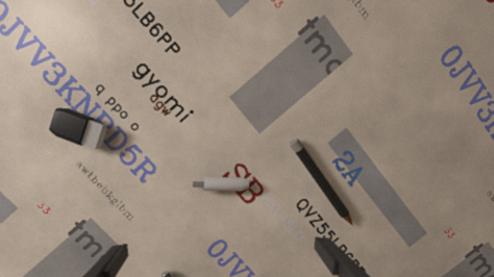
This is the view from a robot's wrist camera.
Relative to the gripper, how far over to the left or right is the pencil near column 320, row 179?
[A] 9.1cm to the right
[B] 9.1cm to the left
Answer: [A]
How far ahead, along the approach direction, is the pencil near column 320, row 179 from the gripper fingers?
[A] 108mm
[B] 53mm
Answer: [A]
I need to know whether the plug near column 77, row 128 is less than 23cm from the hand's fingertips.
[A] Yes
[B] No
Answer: [A]
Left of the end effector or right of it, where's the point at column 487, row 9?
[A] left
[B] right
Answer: [B]
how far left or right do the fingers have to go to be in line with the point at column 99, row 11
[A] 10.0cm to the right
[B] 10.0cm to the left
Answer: [B]
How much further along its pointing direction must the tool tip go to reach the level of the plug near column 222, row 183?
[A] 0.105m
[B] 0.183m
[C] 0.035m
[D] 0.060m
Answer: [A]
